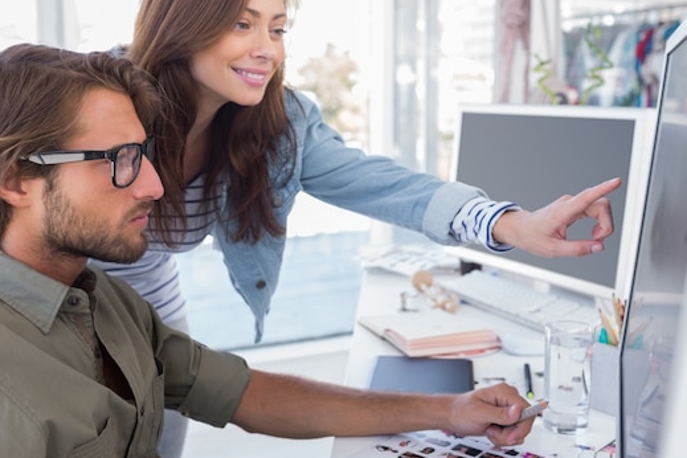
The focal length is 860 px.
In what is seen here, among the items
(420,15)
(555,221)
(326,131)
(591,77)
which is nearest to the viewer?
(555,221)

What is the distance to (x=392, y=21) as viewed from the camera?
11.2 ft

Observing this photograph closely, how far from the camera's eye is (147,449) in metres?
1.16

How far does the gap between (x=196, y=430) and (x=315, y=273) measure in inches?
96.6

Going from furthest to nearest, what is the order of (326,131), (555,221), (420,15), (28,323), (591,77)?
(420,15) > (591,77) > (326,131) > (555,221) > (28,323)

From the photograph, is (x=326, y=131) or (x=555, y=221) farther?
(x=326, y=131)

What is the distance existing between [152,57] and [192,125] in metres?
0.15

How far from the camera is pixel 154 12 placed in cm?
151

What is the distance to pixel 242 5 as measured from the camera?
1491mm

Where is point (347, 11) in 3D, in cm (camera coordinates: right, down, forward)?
(2, -90, 356)

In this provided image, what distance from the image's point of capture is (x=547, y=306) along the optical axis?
1935mm

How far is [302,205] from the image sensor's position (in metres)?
3.57

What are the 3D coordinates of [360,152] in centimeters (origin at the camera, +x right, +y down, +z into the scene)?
(3, -15, 172)

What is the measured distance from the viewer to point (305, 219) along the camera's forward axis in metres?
3.58

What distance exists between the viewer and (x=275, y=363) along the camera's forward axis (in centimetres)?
334

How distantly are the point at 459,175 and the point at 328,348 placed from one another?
1.45 metres

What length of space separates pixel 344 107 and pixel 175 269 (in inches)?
83.5

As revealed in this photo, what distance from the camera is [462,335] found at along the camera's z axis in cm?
174

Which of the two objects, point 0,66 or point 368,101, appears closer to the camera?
point 0,66

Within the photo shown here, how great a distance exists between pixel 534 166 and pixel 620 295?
0.40 metres

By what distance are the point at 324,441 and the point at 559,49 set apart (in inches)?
69.3

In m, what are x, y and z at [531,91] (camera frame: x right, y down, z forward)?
(0.72, -0.53, 3.33)

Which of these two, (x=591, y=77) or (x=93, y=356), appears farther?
(x=591, y=77)
